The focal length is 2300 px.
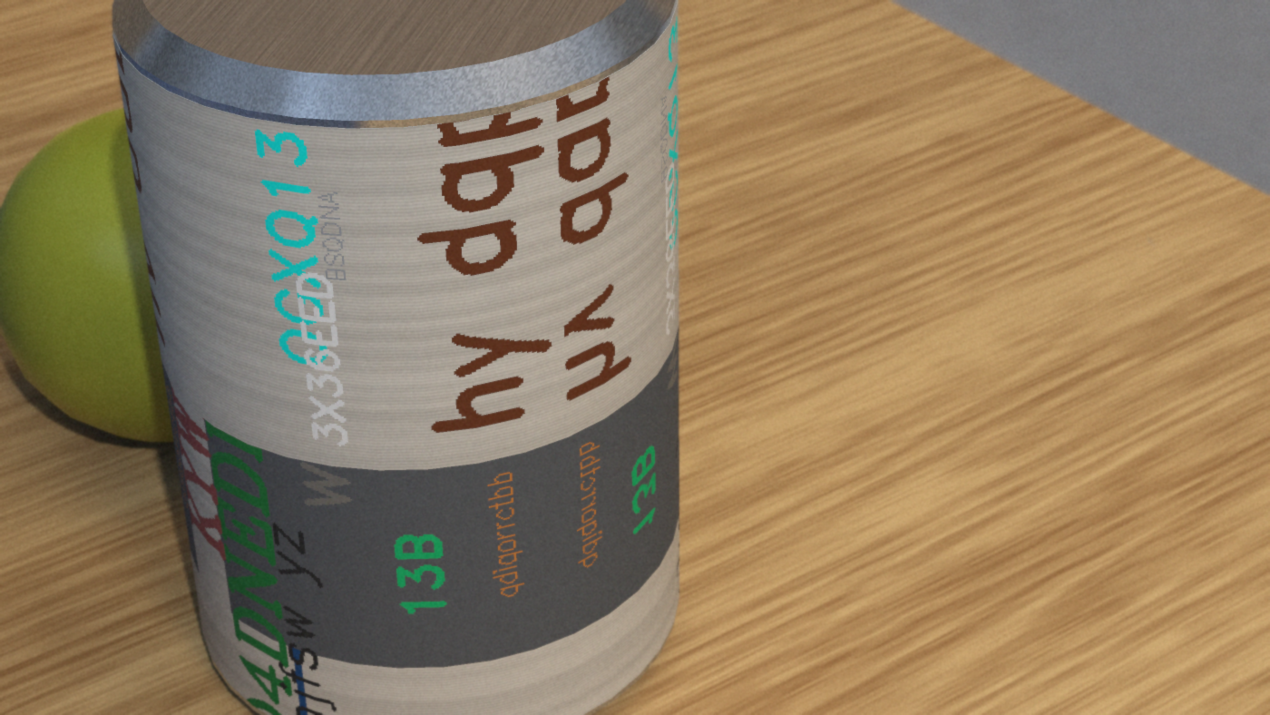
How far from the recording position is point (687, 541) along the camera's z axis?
0.38m

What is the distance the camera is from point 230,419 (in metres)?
0.31

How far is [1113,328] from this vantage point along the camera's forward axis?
0.43 meters

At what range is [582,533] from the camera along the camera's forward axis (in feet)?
1.04

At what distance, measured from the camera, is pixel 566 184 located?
0.939 ft

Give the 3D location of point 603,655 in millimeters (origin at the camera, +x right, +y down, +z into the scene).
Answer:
(-4, 43, 332)

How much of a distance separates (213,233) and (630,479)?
0.226 feet

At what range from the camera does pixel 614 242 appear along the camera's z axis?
0.975ft

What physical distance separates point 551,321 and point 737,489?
100mm

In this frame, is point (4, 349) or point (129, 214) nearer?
point (129, 214)

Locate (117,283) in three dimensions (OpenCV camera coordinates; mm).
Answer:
(-82, -12, 367)

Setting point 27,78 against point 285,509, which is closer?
point 285,509

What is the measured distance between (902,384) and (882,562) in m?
0.05

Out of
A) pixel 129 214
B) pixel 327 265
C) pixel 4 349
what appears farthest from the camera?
pixel 4 349

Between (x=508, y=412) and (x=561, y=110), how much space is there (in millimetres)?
42

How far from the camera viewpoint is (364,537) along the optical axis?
0.31 m

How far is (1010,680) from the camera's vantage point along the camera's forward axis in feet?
1.14

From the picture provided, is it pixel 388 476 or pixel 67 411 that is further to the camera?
pixel 67 411

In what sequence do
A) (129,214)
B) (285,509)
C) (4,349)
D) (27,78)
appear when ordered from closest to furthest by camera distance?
(285,509)
(129,214)
(4,349)
(27,78)

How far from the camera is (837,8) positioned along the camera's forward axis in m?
0.55

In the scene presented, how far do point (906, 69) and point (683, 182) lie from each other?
0.07 metres

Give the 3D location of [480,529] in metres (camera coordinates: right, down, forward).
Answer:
(-0.021, 0.023, 0.308)

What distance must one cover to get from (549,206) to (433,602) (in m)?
0.06
